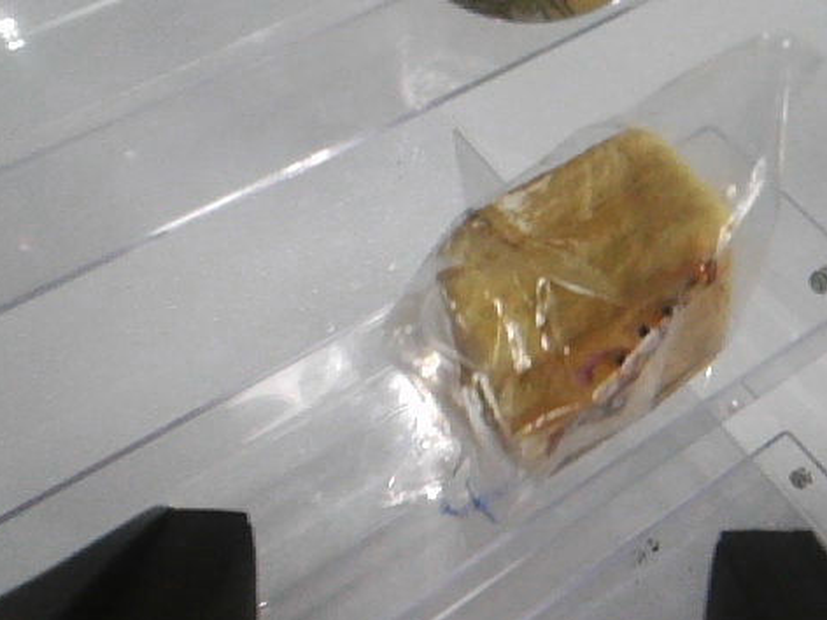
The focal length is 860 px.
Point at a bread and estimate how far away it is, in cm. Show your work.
Location: (586, 288)
Edges: (461, 369), (726, 207)
Apparent size = sqrt((726 - 461)^2 + (369 - 207)^2) = 311 px
Physical size ≈ 7.8 cm
Distance from the camera = focal length * physical size / apparent size = 860 * 7.8 / 311 = 21.6 cm
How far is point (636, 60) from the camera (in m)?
0.493
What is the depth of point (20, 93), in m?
0.470
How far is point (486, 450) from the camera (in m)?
0.221
